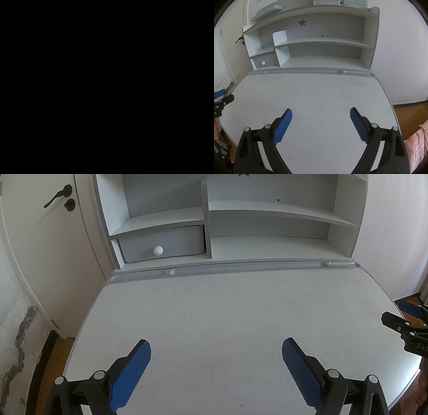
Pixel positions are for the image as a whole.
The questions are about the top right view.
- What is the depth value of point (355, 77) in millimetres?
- 315mm
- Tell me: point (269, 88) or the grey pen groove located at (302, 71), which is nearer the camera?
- point (269, 88)
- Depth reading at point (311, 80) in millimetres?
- 309mm
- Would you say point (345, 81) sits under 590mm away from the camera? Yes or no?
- yes
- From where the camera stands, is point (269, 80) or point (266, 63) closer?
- point (269, 80)
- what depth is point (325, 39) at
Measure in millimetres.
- 348mm
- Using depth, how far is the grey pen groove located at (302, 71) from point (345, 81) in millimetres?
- 195mm
